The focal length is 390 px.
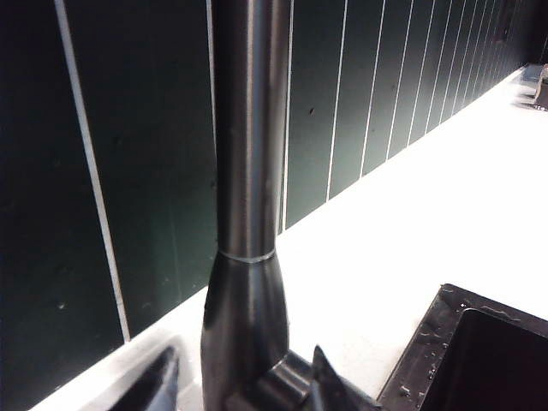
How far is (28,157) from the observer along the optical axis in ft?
0.478

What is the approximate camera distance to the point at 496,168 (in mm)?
604

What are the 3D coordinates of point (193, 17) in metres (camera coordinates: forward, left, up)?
(0.184, 0.041, 0.089)

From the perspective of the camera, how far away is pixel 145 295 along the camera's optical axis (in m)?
0.215

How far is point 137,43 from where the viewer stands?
166 mm

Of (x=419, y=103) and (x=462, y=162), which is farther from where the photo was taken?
(x=462, y=162)

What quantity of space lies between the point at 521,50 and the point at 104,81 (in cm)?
106.5

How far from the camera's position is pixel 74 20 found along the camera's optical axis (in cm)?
14.4

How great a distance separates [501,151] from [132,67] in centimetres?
66.7

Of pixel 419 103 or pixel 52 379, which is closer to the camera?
pixel 52 379

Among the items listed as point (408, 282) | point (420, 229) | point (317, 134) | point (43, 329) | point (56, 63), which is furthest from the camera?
point (420, 229)

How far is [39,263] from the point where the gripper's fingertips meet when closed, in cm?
11.4

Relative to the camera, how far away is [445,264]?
1.261 feet

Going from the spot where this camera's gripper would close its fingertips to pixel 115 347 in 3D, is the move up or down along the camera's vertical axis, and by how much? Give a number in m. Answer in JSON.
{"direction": "down", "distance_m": 0.037}

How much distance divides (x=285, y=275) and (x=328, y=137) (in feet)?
0.392

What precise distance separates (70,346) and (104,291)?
0.029 meters

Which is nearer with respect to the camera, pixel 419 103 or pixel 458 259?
pixel 458 259

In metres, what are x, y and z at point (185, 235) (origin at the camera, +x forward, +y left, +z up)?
(0.225, 0.056, -0.017)

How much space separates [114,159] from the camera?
17.4 centimetres

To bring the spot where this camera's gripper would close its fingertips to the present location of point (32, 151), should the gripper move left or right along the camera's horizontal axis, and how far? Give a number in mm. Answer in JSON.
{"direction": "left", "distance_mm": 84}

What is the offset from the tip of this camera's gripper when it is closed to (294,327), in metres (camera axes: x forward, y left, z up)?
(0.213, -0.020, -0.058)

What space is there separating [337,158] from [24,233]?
0.253 meters

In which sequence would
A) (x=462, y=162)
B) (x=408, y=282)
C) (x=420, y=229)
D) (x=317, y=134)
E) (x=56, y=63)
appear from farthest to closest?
(x=462, y=162) > (x=420, y=229) > (x=408, y=282) > (x=317, y=134) > (x=56, y=63)

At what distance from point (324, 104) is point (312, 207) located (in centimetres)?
8.9

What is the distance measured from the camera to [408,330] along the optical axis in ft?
1.008

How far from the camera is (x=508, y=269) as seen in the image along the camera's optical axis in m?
0.378

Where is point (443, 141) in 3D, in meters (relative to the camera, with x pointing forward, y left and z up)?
(0.582, -0.243, 0.097)
